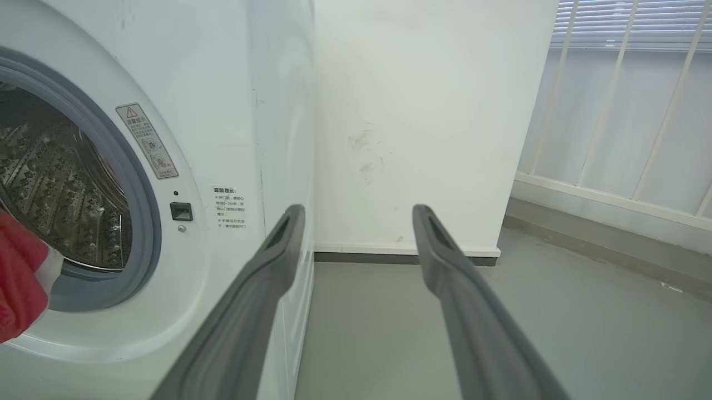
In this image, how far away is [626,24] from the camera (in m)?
1.063

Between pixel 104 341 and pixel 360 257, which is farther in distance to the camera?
pixel 360 257

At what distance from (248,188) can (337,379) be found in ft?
1.832

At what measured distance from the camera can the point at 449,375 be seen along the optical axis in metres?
0.631

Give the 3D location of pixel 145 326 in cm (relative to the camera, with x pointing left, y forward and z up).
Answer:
(30.5, 38.6, -18.9)

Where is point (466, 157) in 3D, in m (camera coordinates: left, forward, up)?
(-0.376, 0.931, 0.135)

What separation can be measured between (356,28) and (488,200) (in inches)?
28.27

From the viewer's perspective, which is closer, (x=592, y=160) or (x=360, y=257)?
(x=360, y=257)

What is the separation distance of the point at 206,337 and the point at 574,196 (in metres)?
1.752

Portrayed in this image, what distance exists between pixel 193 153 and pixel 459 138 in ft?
2.712

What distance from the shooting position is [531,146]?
4.703 ft

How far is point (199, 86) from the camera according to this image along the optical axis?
0.250m

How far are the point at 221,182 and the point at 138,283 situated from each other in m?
0.210

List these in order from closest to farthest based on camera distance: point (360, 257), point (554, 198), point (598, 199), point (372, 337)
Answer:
point (372, 337) → point (360, 257) → point (598, 199) → point (554, 198)

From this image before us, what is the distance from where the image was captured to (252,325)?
6.7 cm

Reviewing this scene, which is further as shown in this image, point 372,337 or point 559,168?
point 559,168

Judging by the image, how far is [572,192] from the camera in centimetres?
134.5

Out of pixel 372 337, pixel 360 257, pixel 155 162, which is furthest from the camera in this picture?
pixel 360 257

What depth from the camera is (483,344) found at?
0.205 ft

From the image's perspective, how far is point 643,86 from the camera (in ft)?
3.635

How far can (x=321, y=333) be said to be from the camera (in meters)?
0.752

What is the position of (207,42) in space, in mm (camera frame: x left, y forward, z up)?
(130, 236, 136)

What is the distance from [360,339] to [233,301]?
0.757 meters
